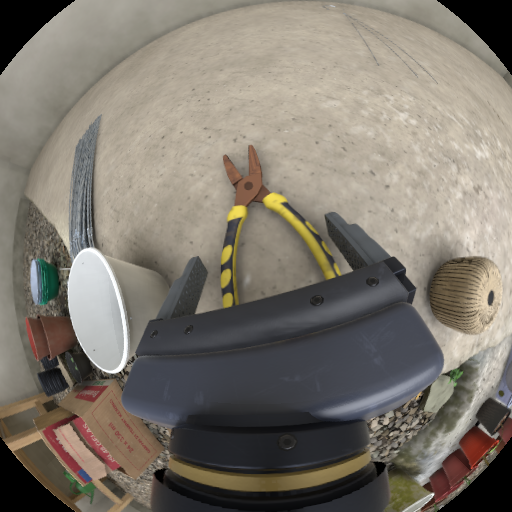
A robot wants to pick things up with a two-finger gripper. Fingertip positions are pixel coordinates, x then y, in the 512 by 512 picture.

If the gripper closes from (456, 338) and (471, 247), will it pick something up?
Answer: Yes

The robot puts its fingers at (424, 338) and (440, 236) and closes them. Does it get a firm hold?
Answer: No

